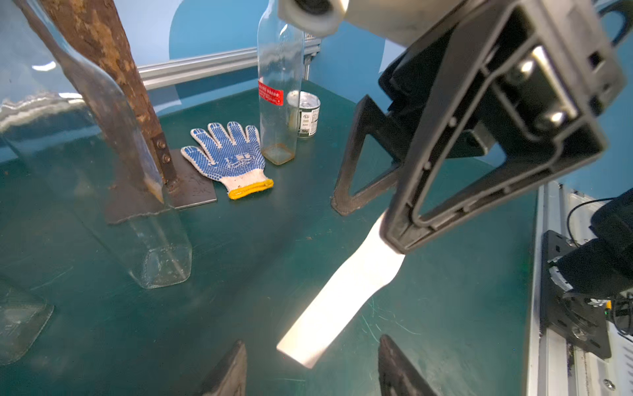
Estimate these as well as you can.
<question>Tell me how to nudge the arm so it's aiming right at the red label. Use centimeters.</question>
<answer>left by 4.9 cm, up by 7.9 cm</answer>
<question>lateral offset of the dotted glove from the gripper fingers in centimeters?</question>
<answer>left by 14.3 cm</answer>
<question>How far is the dotted glove beyond where the jaws currently end, along the gripper axis in centimeters?</question>
<answer>31.9 cm</answer>
